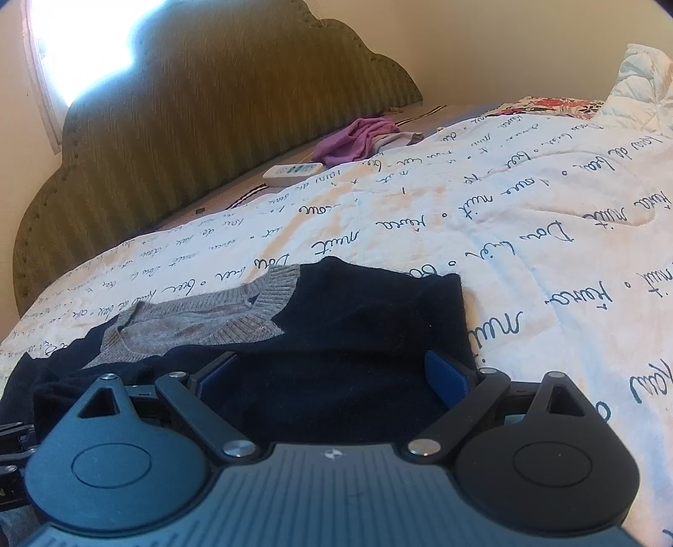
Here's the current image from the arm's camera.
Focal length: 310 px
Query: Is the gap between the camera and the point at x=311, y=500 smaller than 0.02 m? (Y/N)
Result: N
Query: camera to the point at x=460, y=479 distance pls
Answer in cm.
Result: roughly 4.6 cm
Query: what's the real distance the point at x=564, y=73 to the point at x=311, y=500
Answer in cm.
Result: roughly 175.2 cm
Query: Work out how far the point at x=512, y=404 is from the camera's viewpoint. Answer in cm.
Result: roughly 7.5 cm
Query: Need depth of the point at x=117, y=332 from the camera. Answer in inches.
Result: roughly 9.6 in
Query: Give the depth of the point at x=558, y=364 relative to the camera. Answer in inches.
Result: roughly 4.1 in
